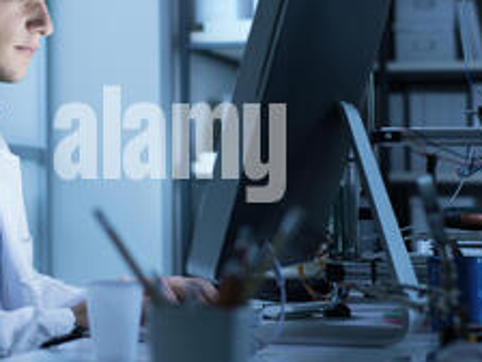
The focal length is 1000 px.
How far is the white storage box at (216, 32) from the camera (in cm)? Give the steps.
Opposite edges: (190, 33), (250, 31)
Actual size ~ 21.6 cm
Size in pixels = sqrt((250 - 190)**2 + (33 - 31)**2) = 60 px
Depth = focal length * actual size / size in pixels = 1000 * 21.6 / 60 = 360.0 cm
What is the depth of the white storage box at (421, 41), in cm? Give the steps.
Opposite edges: (394, 41), (456, 41)
Actual size ~ 24.0 cm
Size in pixels = 456 - 394 = 62 px
Depth = focal length * actual size / size in pixels = 1000 * 24.0 / 62 = 387.1 cm
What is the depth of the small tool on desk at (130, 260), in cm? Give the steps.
Opposite edges: (98, 207), (162, 303)
Actual size ~ 9.1 cm
Size in pixels = sqrt((162 - 98)**2 + (303 - 207)**2) = 115 px
Depth = focal length * actual size / size in pixels = 1000 * 9.1 / 115 = 79.1 cm
